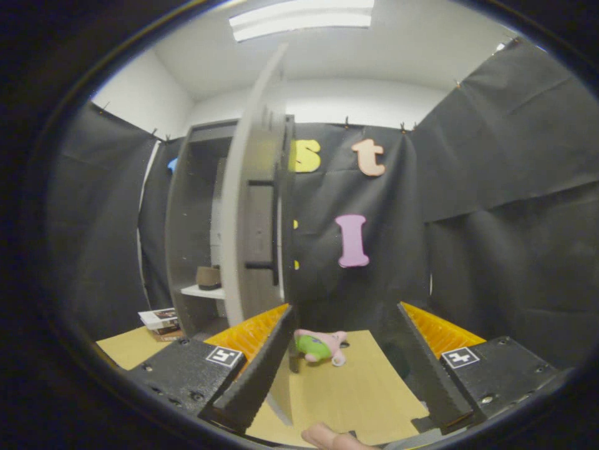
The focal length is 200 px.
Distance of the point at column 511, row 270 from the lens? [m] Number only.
0.376
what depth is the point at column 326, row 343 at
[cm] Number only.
64.3
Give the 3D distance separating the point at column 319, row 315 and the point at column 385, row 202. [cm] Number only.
81.3
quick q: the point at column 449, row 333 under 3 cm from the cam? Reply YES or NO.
NO
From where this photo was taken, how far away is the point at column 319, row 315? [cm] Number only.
101.7
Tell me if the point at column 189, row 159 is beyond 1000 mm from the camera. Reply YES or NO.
NO
